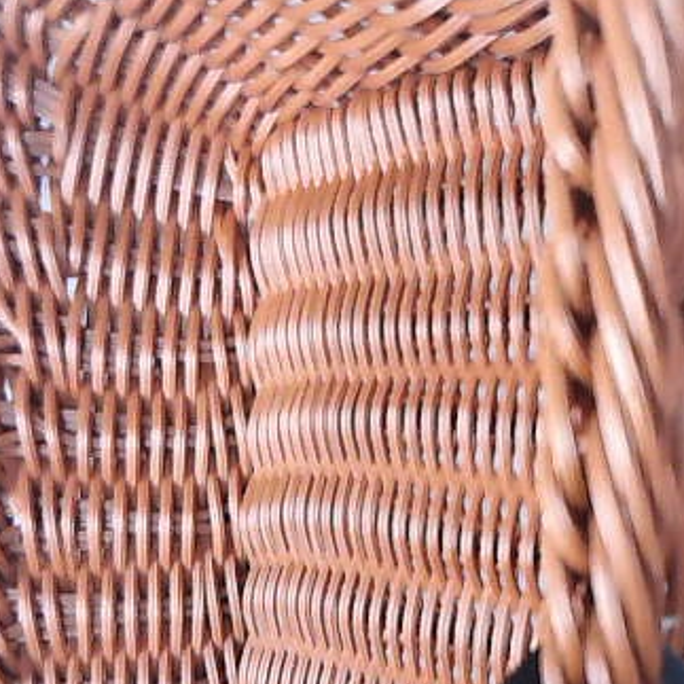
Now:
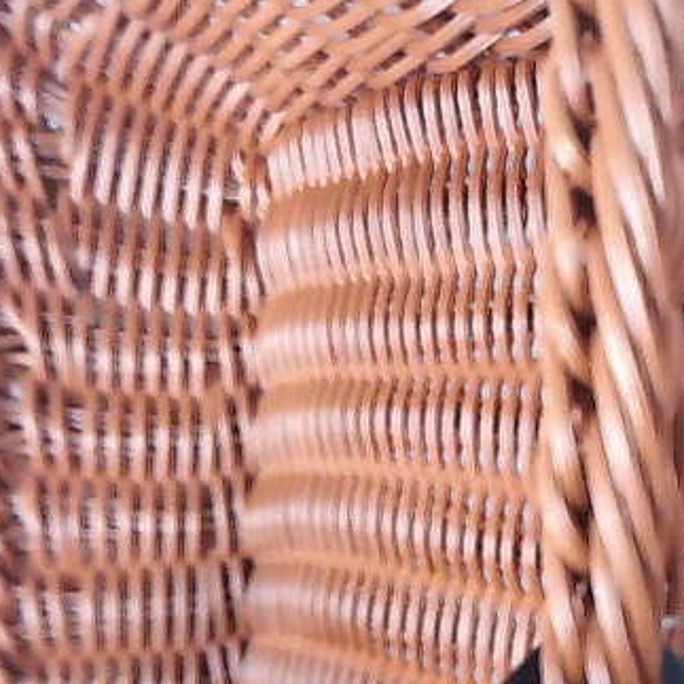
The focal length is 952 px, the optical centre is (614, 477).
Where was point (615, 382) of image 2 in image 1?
moved
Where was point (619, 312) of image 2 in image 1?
moved
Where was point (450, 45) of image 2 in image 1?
moved
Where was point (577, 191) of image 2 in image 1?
moved
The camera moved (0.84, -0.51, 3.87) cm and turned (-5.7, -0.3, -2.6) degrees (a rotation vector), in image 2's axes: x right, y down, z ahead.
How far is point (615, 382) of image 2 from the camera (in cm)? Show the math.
Match in image 1: it moved, so can't triangulate
Depth ≈ 10.7 cm
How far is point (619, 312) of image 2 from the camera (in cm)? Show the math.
Match in image 1: it moved, so can't triangulate
Depth ≈ 10.7 cm
